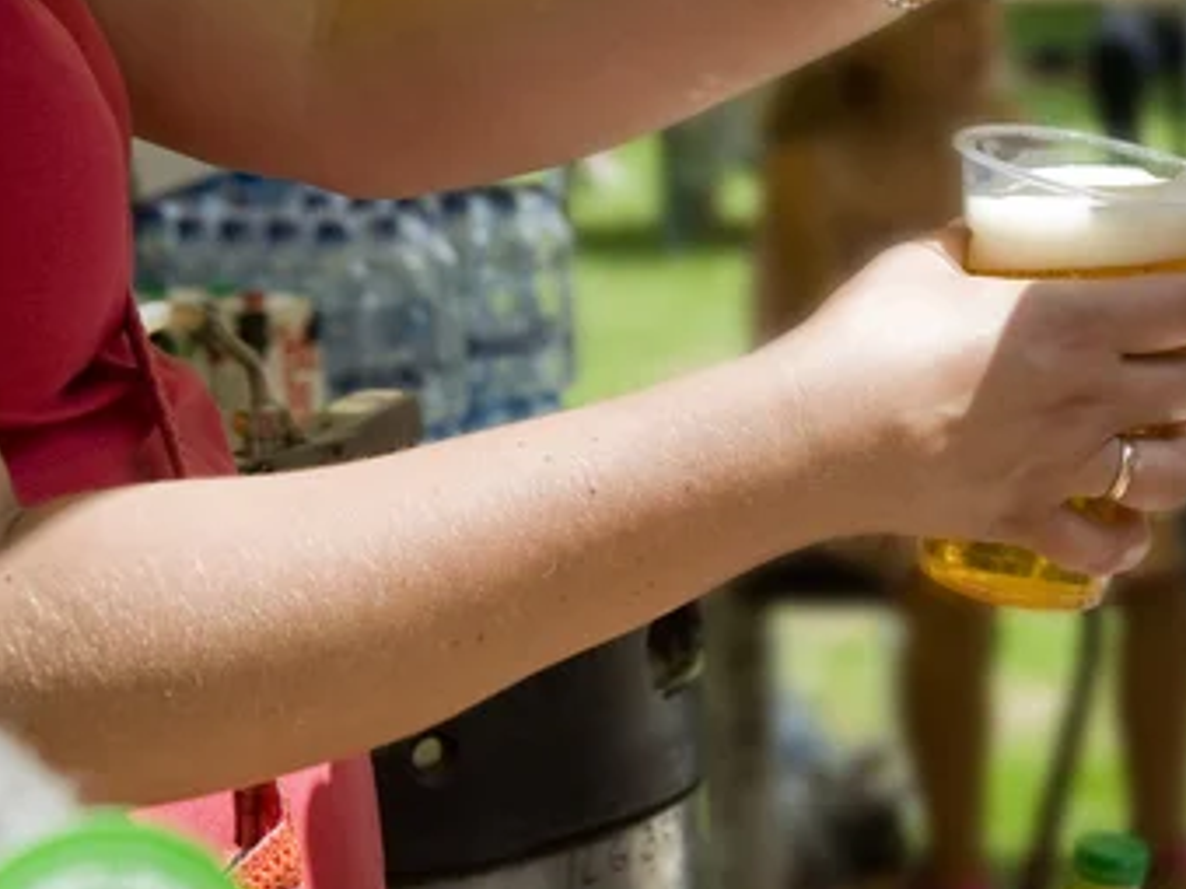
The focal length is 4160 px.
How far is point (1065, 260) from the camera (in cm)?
107.5
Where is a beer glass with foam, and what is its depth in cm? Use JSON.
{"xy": [1072, 239], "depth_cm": 107.5}
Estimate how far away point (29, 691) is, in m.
0.983
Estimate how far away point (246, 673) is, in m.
0.999
